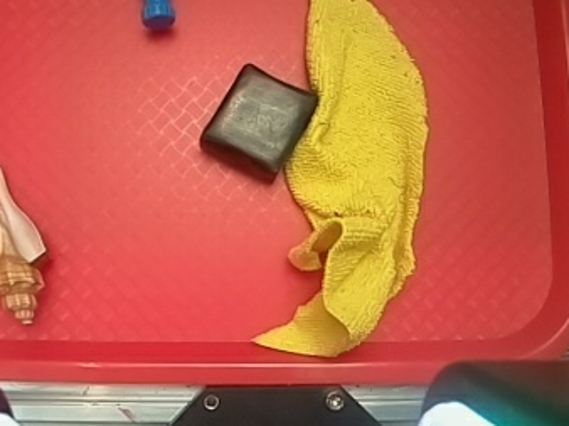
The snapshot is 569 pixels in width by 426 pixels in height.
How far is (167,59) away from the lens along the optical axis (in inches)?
11.44

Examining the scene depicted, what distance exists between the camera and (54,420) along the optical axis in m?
0.266

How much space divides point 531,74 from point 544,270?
10.6 centimetres

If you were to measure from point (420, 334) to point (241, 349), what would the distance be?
0.299 ft

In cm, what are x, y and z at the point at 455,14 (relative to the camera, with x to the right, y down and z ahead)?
(9.4, -10.9, 31.6)

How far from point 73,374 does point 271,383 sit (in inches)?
3.78

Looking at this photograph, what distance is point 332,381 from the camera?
272mm

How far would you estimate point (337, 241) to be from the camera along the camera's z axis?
267mm

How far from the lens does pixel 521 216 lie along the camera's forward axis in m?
0.307

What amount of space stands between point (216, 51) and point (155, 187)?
80 mm

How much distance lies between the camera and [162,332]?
0.276 meters

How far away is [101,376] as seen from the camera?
0.257 m

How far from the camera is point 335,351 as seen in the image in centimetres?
26.9

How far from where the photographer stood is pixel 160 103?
0.944 ft

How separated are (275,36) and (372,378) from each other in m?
0.182

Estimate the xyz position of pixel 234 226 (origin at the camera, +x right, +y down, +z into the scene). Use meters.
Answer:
(-0.025, 0.007, 0.286)

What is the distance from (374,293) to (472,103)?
0.120 meters

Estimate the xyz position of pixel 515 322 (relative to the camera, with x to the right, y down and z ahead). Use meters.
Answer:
(0.119, 0.056, 0.300)
